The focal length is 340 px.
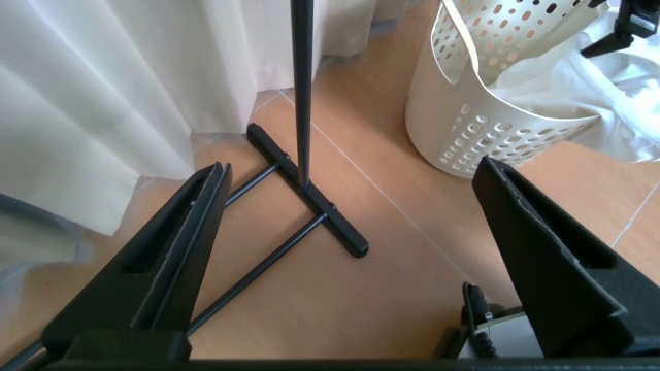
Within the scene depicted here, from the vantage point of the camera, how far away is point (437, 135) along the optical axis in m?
0.708

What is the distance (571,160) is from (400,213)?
1.614 ft

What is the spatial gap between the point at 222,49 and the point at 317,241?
0.431 m

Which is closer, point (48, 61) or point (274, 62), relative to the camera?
point (48, 61)

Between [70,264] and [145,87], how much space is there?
430 mm

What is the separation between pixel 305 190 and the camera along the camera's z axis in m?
0.771

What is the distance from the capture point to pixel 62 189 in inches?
21.36

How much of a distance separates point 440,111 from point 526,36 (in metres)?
0.367

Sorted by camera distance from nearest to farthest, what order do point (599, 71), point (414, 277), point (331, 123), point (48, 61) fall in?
point (48, 61) → point (599, 71) → point (414, 277) → point (331, 123)

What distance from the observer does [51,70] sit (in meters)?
0.422

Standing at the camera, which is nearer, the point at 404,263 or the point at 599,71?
the point at 599,71

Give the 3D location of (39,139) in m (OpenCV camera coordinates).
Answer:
(-0.413, -0.065, 0.483)

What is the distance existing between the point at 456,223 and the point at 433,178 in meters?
0.120

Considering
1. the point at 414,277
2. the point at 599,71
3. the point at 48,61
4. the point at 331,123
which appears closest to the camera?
the point at 48,61

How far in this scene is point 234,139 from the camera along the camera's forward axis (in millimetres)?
841

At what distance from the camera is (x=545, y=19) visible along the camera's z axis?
0.747 meters

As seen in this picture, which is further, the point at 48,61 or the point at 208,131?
the point at 208,131

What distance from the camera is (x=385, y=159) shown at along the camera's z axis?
845 millimetres

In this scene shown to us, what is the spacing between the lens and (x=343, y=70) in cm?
95.0

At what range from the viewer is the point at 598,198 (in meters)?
0.835

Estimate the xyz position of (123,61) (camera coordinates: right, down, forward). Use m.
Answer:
(-0.300, -0.183, 0.496)

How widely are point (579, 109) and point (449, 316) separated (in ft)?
1.518

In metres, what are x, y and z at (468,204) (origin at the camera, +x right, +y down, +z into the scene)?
(0.342, 0.047, 0.811)
